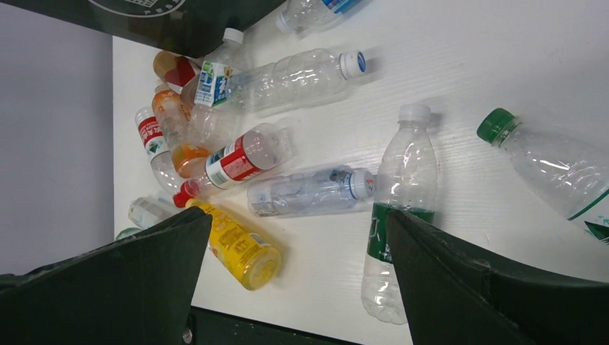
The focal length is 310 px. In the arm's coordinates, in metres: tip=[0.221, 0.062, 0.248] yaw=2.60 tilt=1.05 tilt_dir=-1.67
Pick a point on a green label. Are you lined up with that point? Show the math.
Green label: pixel (379, 251)
Spot straight below the gripper: (417, 193)
Error right in the image ≈ -0.033 m
Error up in the image ≈ -0.060 m
Image right, in the arm's axes = (cos(yaw), sin(yaw)) = (cos(2.60), sin(2.60)) = (-0.857, 0.516)
Image up, in the arm's axes = (-sin(yaw), cos(yaw)) = (-0.516, -0.857)
Move = error right × image right + error up × image up = -0.033 × (-0.857, 0.516) + (-0.060) × (-0.516, -0.857) = (0.059, 0.034) m
Target = tip + move = (0.221, 0.062) + (0.059, 0.034) = (0.280, 0.096) m
Length of the move = √(0.059² + 0.034²) = 0.068 m
Lined up (within 0.02 m)? 0.068 ≥ 0.02, so no
